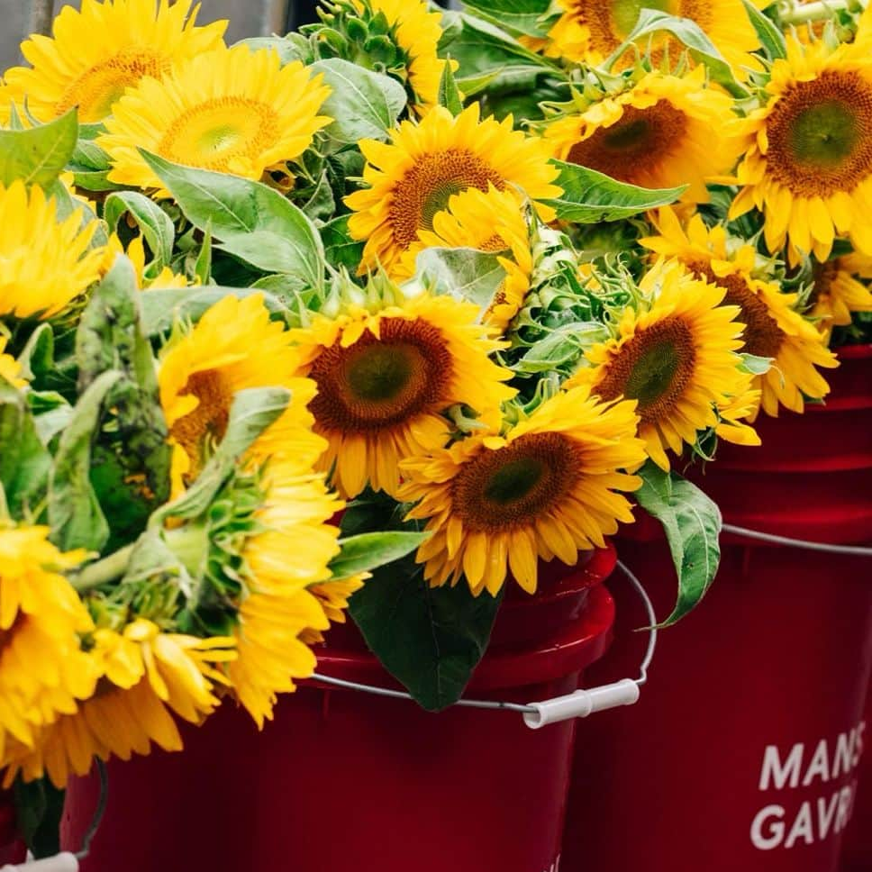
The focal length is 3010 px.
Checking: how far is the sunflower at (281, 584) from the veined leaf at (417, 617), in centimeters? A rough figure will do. 31 cm
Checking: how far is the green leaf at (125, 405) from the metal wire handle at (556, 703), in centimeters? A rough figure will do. 43 cm
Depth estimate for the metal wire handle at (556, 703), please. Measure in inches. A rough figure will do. 68 in
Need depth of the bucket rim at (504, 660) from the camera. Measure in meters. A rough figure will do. 1.71 m
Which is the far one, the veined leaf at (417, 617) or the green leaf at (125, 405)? the veined leaf
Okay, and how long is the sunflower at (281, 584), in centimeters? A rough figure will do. 12 cm
